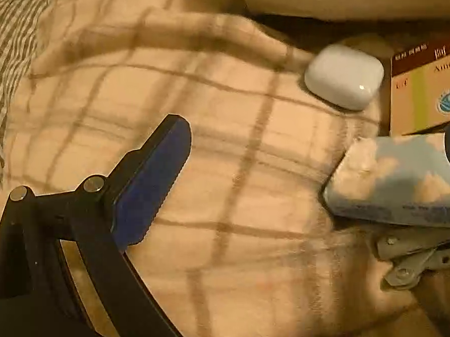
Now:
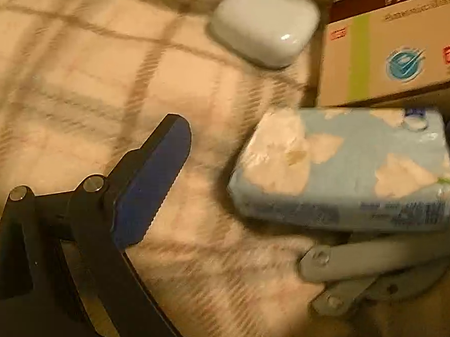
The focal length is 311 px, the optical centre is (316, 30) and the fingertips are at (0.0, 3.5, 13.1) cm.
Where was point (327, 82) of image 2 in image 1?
[395, 119]
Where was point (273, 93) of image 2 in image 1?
[356, 128]
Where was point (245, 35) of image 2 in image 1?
[330, 87]
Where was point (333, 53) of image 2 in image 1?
[398, 97]
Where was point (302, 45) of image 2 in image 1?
[373, 92]
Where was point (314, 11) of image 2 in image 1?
[381, 67]
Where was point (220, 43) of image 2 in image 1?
[311, 94]
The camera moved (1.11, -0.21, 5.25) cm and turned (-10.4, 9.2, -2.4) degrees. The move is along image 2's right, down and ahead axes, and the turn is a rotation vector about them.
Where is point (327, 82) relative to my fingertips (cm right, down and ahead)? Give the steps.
Match in image 1: (395, 119)
Lens distortion: too large to triangulate
Depth ≈ 13.6 cm
Right of the camera = (x - centre x) × depth / focal length = (327 - 316) × 13.6 / 311 = 0.5 cm
Down from the camera = (y - centre y) × depth / focal length = (82 - 30) × 13.6 / 311 = 2.3 cm
From the fingertips = (right, down, depth) - fingertips = (0.5, 2.3, 13.6) - (0.0, 3.5, 13.1) = (0.5, -1.2, 0.5) cm
Between the fingers? maybe
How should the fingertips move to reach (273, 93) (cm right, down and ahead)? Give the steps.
Match in image 1: (356, 128)
Lens distortion: too large to triangulate
Depth ≈ 13.6 cm
Right of the camera = (x - centre x) × depth / focal length = (273 - 316) × 13.6 / 311 = -1.9 cm
Down from the camera = (y - centre y) × depth / focal length = (93 - 30) × 13.6 / 311 = 2.8 cm
From the fingertips = (right, down, depth) - fingertips = (-1.9, 2.8, 13.6) - (0.0, 3.5, 13.1) = (-1.9, -0.7, 0.5) cm
Between the fingers? maybe
